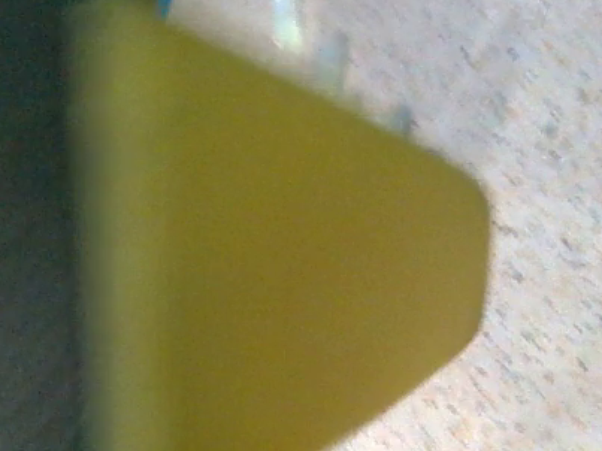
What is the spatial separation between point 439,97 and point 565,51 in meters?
0.06

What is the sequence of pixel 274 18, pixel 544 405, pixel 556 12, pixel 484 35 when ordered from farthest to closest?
pixel 274 18, pixel 484 35, pixel 556 12, pixel 544 405

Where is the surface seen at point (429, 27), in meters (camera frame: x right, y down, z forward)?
(0.057, -0.089, 0.279)

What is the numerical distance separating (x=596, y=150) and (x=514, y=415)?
95 millimetres

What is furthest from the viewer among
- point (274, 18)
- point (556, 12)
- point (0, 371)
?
point (274, 18)

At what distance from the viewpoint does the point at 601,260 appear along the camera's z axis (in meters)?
0.20

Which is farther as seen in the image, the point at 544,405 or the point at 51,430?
the point at 544,405

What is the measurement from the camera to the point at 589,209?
0.20 metres

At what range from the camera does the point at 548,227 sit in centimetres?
21.5

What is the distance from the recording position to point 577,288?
0.20 metres

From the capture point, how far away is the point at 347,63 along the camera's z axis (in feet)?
1.07

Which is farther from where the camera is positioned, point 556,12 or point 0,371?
point 556,12

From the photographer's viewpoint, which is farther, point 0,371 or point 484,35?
point 484,35

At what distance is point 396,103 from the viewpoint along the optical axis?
11.36 inches

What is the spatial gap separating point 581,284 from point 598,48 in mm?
79

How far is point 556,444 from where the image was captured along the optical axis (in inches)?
7.80

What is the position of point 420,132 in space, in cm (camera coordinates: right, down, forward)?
(5.2, -4.1, 27.3)

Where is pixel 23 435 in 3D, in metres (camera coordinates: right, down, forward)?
(-0.016, 0.012, 0.031)

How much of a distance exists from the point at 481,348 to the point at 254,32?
28.1 cm

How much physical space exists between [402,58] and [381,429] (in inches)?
6.80

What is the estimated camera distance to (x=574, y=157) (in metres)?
0.21

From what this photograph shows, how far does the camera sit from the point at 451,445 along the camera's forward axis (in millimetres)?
231
